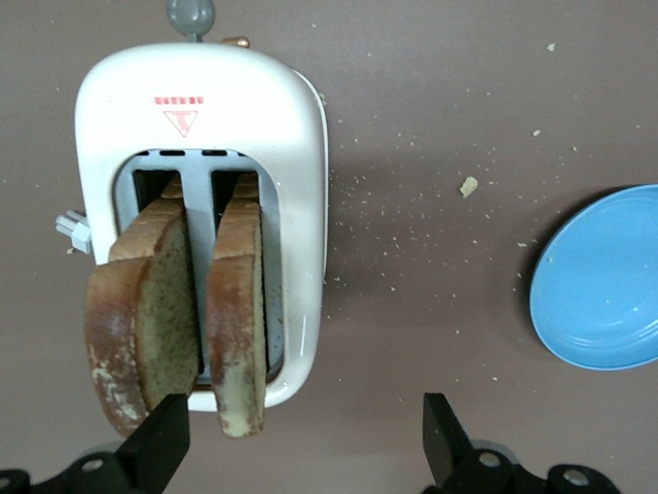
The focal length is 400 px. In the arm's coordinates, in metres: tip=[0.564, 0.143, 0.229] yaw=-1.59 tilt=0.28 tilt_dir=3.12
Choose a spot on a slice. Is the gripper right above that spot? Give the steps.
Slice: at (233, 304)
Going straight down, the gripper lands at: (315, 304)
Gap right in the image ~ -0.029 m
Gap up in the image ~ 0.041 m
Image right, in the arm's axes = (cos(yaw), sin(yaw)) = (cos(-1.59), sin(-1.59)) = (-0.019, -1.000)
Image up, in the arm's axes = (-sin(yaw), cos(yaw)) = (1.000, -0.019)
Move = gap right * image right + gap up * image up = -0.029 * (-0.019, -1.000) + 0.041 * (1.000, -0.019) = (0.042, 0.028) m
Target = tip + move = (0.564, 0.143) + (0.042, 0.028) = (0.606, 0.171) m
Length of the move = sqrt(0.042**2 + 0.028**2) = 0.050 m
Lined up (within 0.02 m)? 0.050 >= 0.02, so no
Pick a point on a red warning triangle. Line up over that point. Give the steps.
Red warning triangle: at (181, 118)
Going straight down, the gripper lands at: (315, 304)
Gap right in the image ~ -0.063 m
Gap up in the image ~ 0.109 m
Image right, in the arm's axes = (cos(yaw), sin(yaw)) = (cos(-1.59), sin(-1.59)) = (-0.019, -1.000)
Image up, in the arm's axes = (-sin(yaw), cos(yaw)) = (1.000, -0.019)
Move = gap right * image right + gap up * image up = -0.063 * (-0.019, -1.000) + 0.109 * (1.000, -0.019) = (0.110, 0.061) m
Target = tip + move = (0.564, 0.143) + (0.110, 0.061) = (0.674, 0.204) m
Length of the move = sqrt(0.110**2 + 0.061**2) = 0.126 m
Lined up before the move (within 0.02 m)? 0.126 >= 0.02, so no
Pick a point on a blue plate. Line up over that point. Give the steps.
Blue plate: at (594, 280)
Going straight down, the gripper lands at: (315, 304)
Gap right in the image ~ 0.276 m
Gap up in the image ~ -0.061 m (measured in the arm's xy plane; from this camera angle, the point appears above the landing spot)
Image right, in the arm's axes = (cos(yaw), sin(yaw)) = (cos(-1.59), sin(-1.59)) = (-0.019, -1.000)
Image up, in the arm's axes = (-sin(yaw), cos(yaw)) = (1.000, -0.019)
Move = gap right * image right + gap up * image up = 0.276 * (-0.019, -1.000) + (-0.061) * (1.000, -0.019) = (-0.066, -0.275) m
Target = tip + move = (0.564, 0.143) + (-0.066, -0.275) = (0.498, -0.132) m
Length of the move = sqrt((-0.066)**2 + (-0.275)**2) = 0.283 m
Lined up before the move (within 0.02 m)? 0.283 >= 0.02, so no
